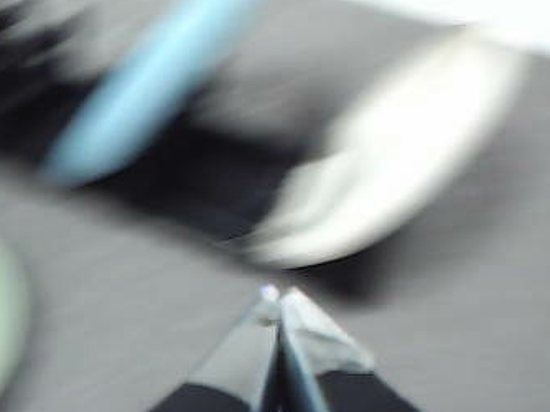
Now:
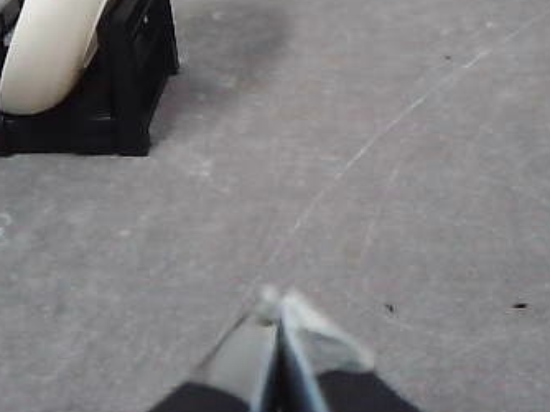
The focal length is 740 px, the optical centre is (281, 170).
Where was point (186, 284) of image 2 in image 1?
out of view
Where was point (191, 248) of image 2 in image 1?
out of view
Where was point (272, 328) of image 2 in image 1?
on the gripper
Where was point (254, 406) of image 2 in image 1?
on the gripper
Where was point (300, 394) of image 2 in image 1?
on the gripper
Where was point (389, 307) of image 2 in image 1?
out of view
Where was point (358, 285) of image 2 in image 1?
out of view
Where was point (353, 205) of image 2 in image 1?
out of view
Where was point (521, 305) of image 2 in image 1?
out of view
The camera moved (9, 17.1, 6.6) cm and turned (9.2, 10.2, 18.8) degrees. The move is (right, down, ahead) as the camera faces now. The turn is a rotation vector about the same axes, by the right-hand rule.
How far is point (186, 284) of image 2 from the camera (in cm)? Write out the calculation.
Match in image 1: out of view, so can't triangulate
Depth by eye ≈ 32.3 cm
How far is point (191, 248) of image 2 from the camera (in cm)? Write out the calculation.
Match in image 1: out of view, so can't triangulate
Depth by eye ≈ 34.4 cm
